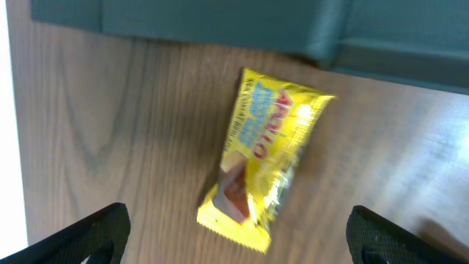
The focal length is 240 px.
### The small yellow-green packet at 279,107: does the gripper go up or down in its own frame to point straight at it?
up

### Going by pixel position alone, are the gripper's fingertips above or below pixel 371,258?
above

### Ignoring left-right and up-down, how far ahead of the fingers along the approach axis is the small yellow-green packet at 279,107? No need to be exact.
5 cm

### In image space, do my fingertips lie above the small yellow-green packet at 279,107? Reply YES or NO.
NO

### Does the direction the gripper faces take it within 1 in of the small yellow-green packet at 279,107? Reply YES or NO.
NO

